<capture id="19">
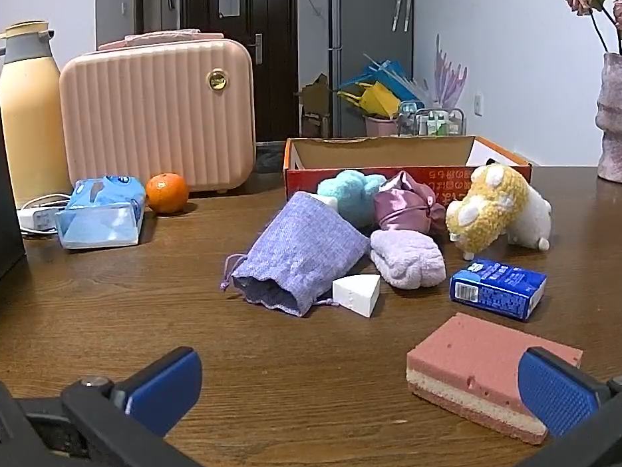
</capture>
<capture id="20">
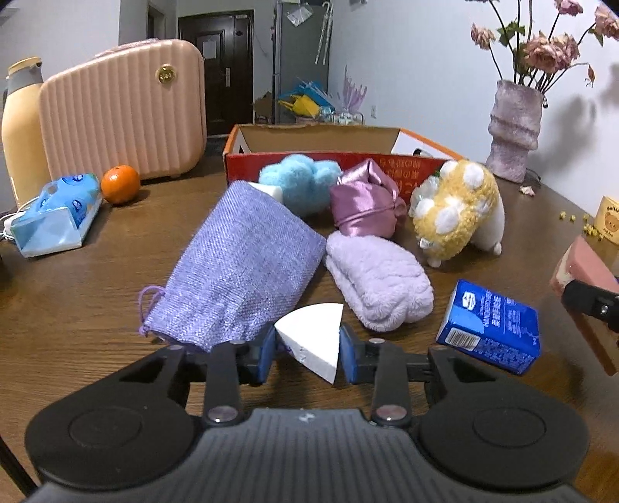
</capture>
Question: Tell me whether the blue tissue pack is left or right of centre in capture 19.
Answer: right

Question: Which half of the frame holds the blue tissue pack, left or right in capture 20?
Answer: right

